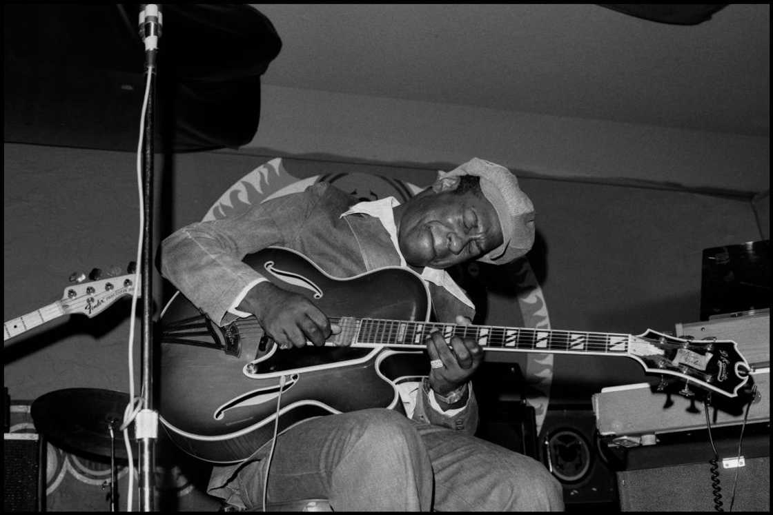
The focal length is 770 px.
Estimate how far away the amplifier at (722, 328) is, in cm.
246.5
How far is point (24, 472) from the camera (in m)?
2.81
